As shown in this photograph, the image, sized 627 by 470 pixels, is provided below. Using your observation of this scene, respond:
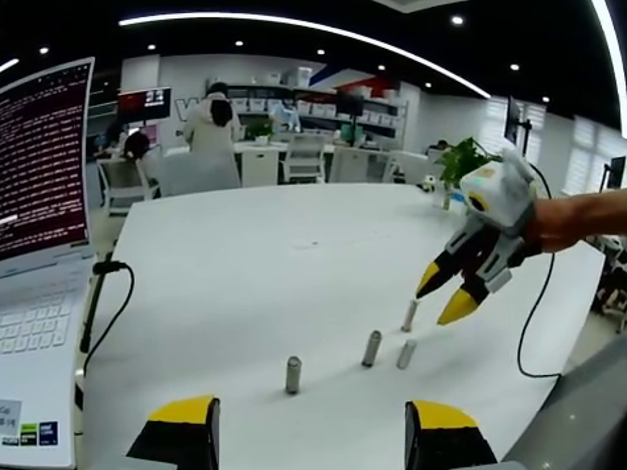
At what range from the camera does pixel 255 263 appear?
573 millimetres

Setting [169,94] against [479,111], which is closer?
[169,94]

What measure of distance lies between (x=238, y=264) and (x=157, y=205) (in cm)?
59.3

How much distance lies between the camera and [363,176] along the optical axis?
11.294 feet

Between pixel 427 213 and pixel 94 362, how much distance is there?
113.5 cm

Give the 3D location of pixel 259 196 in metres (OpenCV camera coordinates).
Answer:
(-0.209, -0.154, 1.066)

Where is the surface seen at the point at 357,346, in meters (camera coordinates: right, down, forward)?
(0.062, 0.157, 0.370)

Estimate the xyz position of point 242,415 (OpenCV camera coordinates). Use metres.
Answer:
(-0.081, 0.194, 0.253)

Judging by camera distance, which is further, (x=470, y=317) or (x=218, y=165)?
(x=218, y=165)

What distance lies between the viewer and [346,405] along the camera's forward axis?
0.902 feet

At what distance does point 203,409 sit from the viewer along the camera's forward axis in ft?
0.250

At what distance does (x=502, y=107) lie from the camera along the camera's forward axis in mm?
4776

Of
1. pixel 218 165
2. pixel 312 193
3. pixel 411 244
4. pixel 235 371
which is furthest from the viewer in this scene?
pixel 218 165

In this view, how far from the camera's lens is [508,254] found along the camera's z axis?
0.242 meters

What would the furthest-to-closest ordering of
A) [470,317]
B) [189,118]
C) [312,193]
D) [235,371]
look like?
1. [189,118]
2. [312,193]
3. [470,317]
4. [235,371]

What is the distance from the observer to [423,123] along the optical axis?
6.889 meters

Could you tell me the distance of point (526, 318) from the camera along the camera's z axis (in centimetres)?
44.2

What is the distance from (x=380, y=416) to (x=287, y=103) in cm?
594.6

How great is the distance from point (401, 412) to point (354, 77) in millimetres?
6954

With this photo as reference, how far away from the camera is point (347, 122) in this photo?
18.943 feet

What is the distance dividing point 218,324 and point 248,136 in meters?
3.736

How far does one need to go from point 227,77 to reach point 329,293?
602.5 cm

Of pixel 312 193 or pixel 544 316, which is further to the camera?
pixel 312 193
